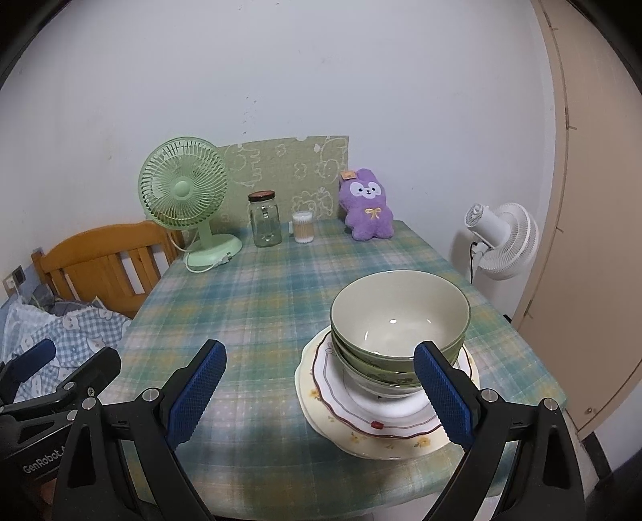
In this image, is the jar located at [264, 210] narrower than 3cm? Return a boolean.
false

Does the green fan located at [183, 176] or the white fan located at [506, 230] sit farther from the camera?
the white fan

What would the jar located at [264, 210] measure tip to tip? Report lengths in centimetres.
approximately 14.6cm

Tell me the distance between the green fan located at [183, 176] and the white fan located at [506, 230]. Report lengths in centimetres.
approximately 92.7cm

